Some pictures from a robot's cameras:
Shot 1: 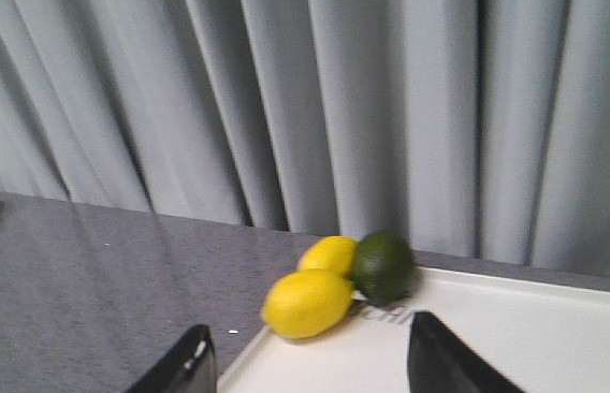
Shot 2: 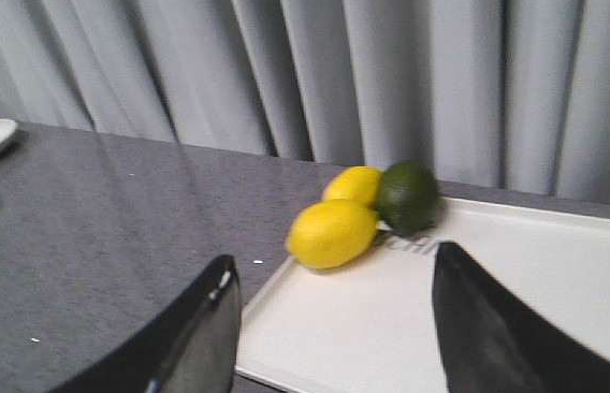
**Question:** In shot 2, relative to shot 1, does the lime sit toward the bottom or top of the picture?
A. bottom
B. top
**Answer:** B

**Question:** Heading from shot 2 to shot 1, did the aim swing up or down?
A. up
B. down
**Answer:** A

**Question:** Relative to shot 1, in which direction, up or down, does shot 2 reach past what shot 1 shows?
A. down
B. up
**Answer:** A

